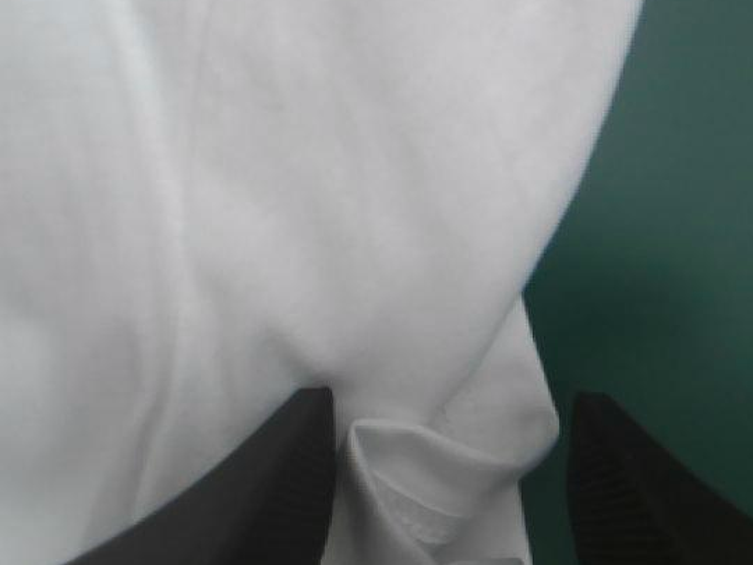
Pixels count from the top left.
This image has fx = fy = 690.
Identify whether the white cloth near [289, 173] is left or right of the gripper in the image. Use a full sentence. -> To center on the white cloth near [289, 173], the arm must translate left.
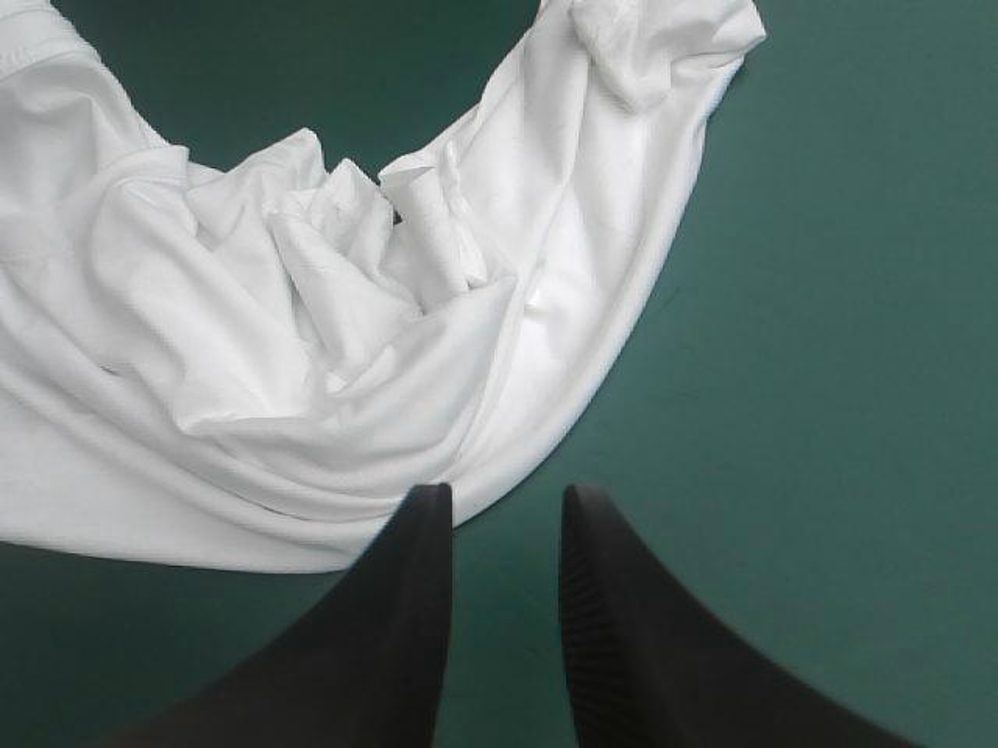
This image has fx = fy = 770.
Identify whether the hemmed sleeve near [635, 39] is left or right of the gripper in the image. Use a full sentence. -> To center on the hemmed sleeve near [635, 39], the arm must translate right.
